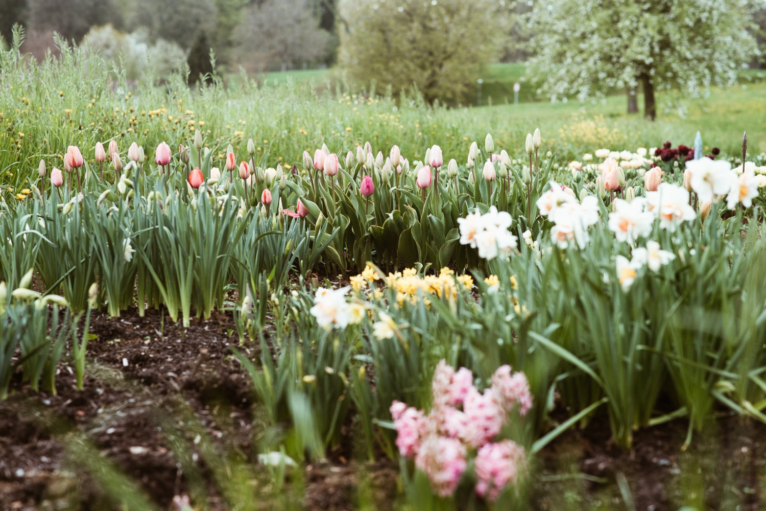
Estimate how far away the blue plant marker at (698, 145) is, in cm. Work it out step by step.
Edge pixels: (698, 130), (697, 159)
True span across the view ≈ 17.0 cm
Span in the image = √((698 − 697)² + (159 − 130)²) = 29 px
Focal length ≈ 630 px
Depth = focal length × true span ÷ span in the image = 630 × 17.0 ÷ 29 = 369.3 cm
